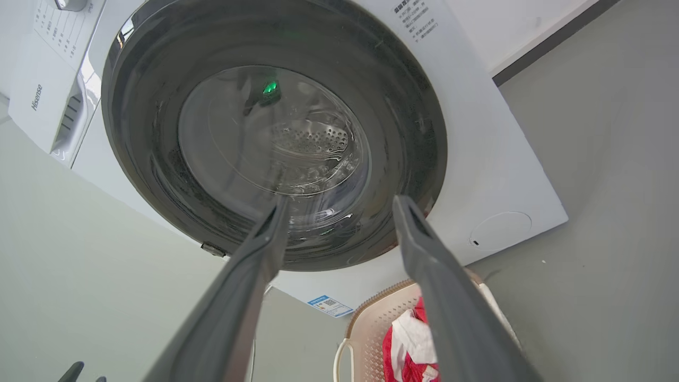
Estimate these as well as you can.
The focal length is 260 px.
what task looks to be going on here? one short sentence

It looks like the robot is doing laundry.

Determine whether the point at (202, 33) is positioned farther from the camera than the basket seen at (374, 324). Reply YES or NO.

NO

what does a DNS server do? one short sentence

It translates domain names into IP addresses.

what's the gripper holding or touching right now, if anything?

Nothing visible

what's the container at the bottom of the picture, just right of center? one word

Basket

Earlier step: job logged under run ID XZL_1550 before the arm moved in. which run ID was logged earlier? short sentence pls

The run ID logged earlier was XZL_1550.

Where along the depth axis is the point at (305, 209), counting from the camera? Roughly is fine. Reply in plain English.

Close to 53 cm.

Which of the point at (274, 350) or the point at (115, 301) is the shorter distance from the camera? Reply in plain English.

The point at (274, 350).

